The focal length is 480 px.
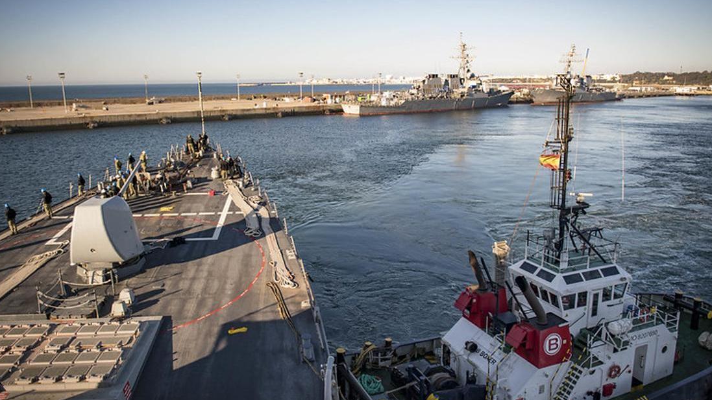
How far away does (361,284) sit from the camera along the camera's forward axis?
104 ft

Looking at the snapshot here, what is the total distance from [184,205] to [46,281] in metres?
13.8

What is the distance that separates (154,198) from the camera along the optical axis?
120ft

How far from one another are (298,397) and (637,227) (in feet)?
122

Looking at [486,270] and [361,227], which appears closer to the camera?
[486,270]

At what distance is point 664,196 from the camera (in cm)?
5071

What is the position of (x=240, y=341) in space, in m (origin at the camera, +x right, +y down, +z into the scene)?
(-4.02, 4.92, 16.80)

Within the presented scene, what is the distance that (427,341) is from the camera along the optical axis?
792 inches

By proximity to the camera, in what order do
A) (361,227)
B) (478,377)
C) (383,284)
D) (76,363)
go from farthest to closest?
1. (361,227)
2. (383,284)
3. (478,377)
4. (76,363)

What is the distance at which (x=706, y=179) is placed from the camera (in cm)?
5808

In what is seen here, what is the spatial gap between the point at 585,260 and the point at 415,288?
1432 cm

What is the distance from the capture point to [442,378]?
17.3m

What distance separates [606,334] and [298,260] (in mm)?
13259

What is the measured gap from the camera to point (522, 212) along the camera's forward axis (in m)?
45.6

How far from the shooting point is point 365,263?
1376 inches

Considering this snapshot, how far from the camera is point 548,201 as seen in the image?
49.1m

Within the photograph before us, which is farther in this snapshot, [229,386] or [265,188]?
[265,188]

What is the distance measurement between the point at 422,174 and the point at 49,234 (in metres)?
45.1

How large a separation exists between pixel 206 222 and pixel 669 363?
24.9m

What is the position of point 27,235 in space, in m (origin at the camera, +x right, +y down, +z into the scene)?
(-18.93, 2.06, 27.69)

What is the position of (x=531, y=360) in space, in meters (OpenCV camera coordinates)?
(5.87, 5.35, 16.19)

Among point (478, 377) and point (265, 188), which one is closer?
point (478, 377)

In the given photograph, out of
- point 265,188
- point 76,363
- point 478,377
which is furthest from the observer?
point 265,188
